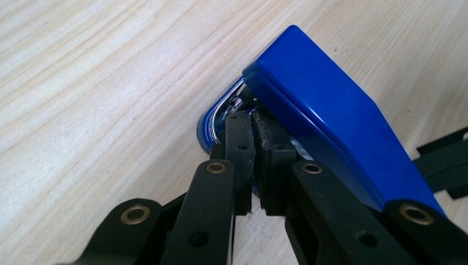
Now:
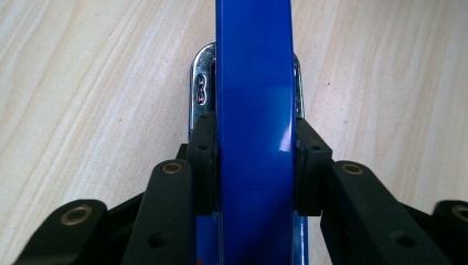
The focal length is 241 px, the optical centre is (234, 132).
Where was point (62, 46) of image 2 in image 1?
out of view
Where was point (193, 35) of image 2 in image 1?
[319, 29]
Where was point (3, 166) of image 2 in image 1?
[139, 64]
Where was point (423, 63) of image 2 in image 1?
out of view
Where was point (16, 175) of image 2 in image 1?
[147, 76]
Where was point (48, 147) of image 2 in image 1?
[180, 64]
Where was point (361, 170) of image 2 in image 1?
on the gripper
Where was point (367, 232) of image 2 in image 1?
on the gripper
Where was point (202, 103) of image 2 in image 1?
moved
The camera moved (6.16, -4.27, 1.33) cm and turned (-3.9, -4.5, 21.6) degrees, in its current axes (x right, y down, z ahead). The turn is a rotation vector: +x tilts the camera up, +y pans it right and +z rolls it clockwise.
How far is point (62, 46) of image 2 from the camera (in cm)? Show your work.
Match in image 1: out of view, so can't triangulate
Depth by eye ≈ 13.4 cm
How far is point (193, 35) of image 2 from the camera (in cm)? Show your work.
Match in image 1: (319, 29)
Lens distortion: small
Without the rotation = (319, 29) rotated by (3.9, 4.5, -21.6) degrees = (294, -23)
Parallax in x = 294 − 193 = 101 px
Pixels from centre = 294 − 234 = 60 px
Depth = (focal length × move right − pixels from centre × move ahead) / parallax = (241 × 6.16 − 60 × 1.33) / 101 = (1484.56 − 79.8) / 101 = 1404.76 / 101 = 13.9 cm
